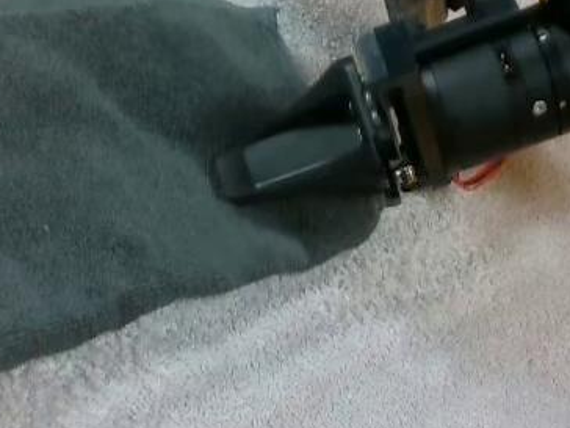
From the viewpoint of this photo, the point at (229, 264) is 395 mm away.
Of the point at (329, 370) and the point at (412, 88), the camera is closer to the point at (412, 88).
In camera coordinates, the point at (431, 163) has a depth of 365 mm.
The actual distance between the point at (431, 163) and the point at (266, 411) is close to 118 mm.
